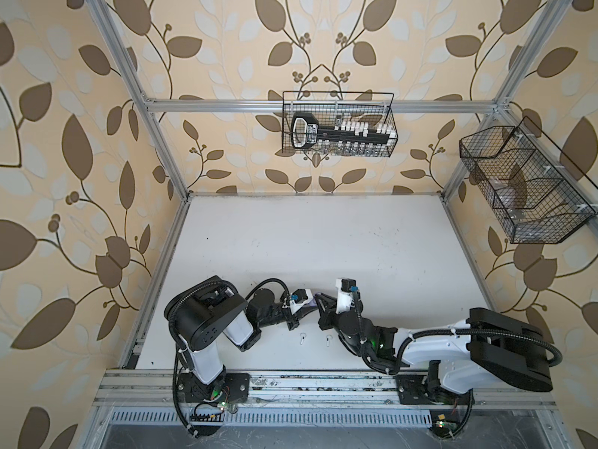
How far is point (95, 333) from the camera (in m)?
0.749
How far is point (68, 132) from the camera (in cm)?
65.1
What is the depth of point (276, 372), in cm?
78.2
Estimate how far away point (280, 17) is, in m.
0.755
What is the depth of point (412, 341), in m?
0.567
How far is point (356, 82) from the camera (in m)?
0.880
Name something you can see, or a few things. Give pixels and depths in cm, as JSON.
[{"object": "black tool with white pieces", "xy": [307, 131], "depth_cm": 84.7}]
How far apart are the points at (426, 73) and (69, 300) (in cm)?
117.1
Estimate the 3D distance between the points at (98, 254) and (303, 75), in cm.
79.8
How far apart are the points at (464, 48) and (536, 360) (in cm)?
82.8
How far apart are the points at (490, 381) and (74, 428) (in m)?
0.959
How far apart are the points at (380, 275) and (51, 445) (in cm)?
97.1
